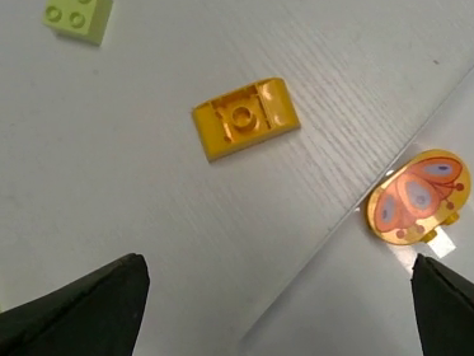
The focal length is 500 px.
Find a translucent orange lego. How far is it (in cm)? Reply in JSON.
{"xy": [256, 112], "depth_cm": 30.5}
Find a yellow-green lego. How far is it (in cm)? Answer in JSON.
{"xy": [78, 6], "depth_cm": 30.9}
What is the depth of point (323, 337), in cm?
31.3
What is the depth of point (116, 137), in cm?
32.5
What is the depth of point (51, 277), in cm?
32.6
